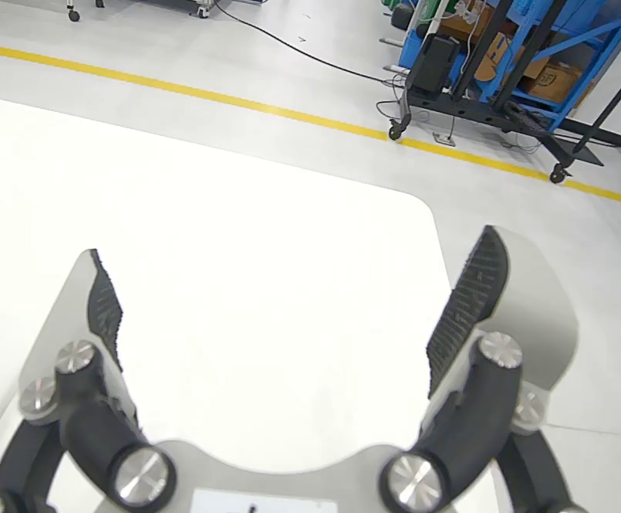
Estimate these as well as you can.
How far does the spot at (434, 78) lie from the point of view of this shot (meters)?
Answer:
2.06m
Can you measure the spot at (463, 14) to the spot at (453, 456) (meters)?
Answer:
2.97m
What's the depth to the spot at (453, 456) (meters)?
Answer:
0.07m
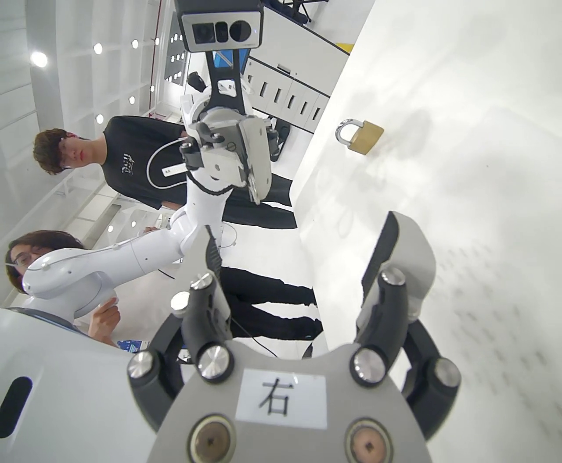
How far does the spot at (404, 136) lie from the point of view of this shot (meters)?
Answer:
0.25m
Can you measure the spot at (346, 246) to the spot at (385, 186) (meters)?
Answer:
0.10m
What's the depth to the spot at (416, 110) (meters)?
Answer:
0.24m
